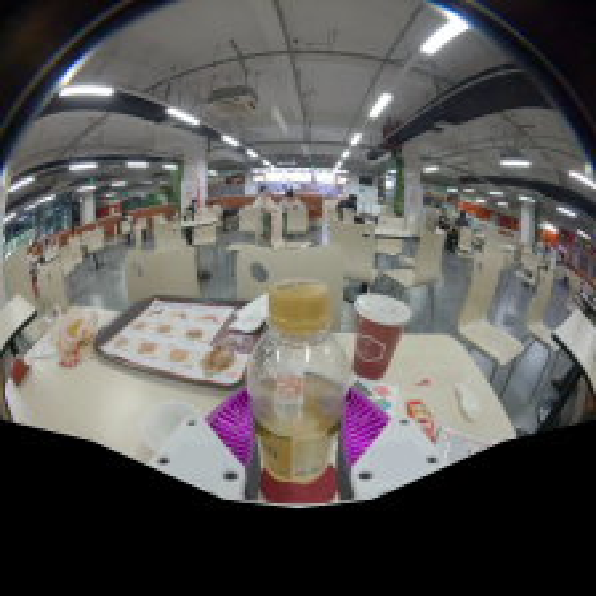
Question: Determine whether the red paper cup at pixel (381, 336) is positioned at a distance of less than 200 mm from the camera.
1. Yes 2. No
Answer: 2.

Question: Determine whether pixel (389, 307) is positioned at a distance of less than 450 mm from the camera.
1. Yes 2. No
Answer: 1.

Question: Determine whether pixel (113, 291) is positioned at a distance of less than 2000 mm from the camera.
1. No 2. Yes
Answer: 1.

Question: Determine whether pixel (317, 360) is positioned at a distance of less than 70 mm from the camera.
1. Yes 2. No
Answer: 2.

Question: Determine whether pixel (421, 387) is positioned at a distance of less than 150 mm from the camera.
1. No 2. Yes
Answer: 1.

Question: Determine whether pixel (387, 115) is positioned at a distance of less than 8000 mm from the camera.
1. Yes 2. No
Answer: 1.

